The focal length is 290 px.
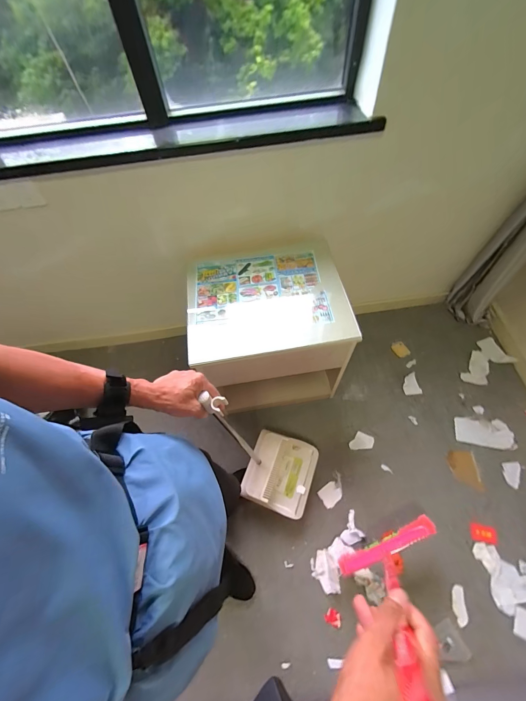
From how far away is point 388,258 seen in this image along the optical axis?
1.253m

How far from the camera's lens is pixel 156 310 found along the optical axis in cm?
139.2

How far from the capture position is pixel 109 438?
1.155 ft

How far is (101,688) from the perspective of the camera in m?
0.209

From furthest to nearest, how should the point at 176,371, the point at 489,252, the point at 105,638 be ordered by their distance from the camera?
the point at 489,252, the point at 176,371, the point at 105,638

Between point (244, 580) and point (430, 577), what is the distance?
663mm

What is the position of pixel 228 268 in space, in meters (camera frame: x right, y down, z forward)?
(-0.127, -0.300, 1.055)

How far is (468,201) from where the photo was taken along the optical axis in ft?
3.420

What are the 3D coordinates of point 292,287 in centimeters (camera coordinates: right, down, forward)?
(10.2, -21.5, 99.2)

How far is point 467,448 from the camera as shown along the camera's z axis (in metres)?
1.204

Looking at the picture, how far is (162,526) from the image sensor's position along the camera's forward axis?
309 mm

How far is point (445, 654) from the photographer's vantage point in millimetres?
914

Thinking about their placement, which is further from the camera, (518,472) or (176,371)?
(518,472)

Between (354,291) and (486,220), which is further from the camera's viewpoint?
(354,291)

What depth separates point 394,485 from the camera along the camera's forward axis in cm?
116.2

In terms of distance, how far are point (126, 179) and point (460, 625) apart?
176.2 cm

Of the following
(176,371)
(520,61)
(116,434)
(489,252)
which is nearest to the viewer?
(116,434)

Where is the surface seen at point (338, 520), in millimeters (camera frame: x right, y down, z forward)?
(290, 650, 1110)

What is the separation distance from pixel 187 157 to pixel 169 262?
434mm

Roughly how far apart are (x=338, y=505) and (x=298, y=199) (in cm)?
114.8

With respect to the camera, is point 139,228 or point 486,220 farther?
point 486,220

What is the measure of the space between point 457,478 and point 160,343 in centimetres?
150.2

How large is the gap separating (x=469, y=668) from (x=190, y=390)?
1.269 m
